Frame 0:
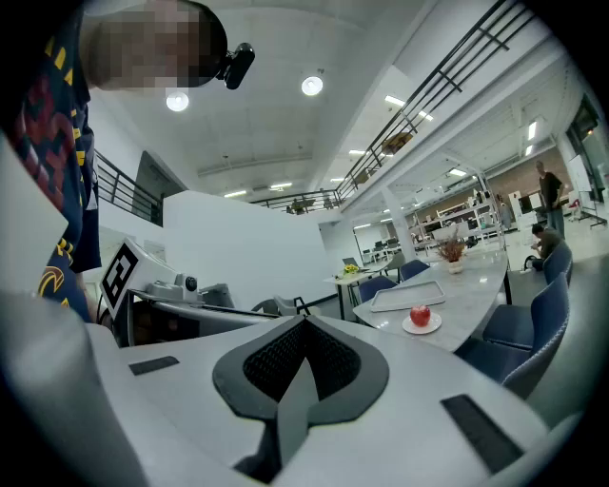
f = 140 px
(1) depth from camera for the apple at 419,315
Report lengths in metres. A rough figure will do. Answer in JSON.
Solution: {"result_m": 0.4}
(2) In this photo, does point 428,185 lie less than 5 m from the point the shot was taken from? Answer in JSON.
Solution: {"result": true}
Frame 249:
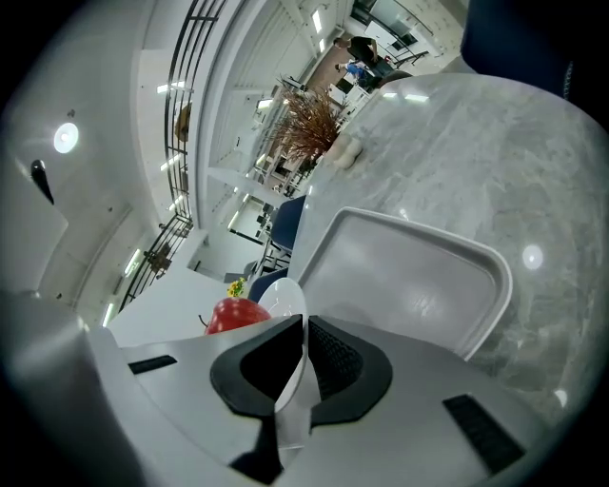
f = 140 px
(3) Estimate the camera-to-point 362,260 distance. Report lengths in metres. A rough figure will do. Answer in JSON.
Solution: {"result_m": 0.2}
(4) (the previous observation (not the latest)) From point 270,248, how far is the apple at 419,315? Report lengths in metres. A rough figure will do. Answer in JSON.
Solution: {"result_m": 2.9}
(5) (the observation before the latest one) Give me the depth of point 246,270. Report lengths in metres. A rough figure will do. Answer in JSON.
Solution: {"result_m": 2.8}
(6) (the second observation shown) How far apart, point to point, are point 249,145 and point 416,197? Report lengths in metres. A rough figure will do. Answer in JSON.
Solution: {"result_m": 2.8}
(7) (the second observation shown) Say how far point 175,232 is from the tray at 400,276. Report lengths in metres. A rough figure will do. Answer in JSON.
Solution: {"result_m": 5.5}
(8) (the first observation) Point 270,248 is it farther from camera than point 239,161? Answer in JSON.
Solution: {"result": false}
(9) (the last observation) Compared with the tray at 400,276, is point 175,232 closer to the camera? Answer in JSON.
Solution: {"result": false}
